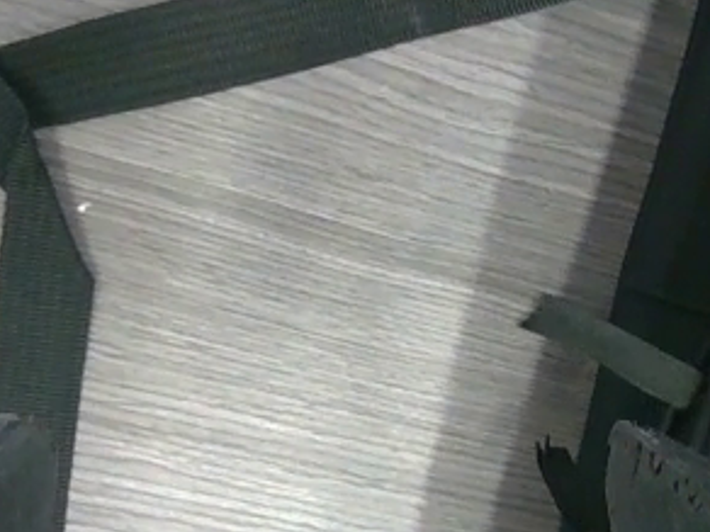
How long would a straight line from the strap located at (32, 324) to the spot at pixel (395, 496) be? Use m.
~0.116 metres

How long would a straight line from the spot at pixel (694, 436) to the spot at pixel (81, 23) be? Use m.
~0.191 metres

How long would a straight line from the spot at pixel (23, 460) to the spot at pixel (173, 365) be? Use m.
~0.130 metres

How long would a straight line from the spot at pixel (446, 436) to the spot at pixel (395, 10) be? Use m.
~0.123 metres

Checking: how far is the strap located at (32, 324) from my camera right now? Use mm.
254 millimetres or so.

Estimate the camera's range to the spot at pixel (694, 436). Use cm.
24.6 centimetres, roughly.

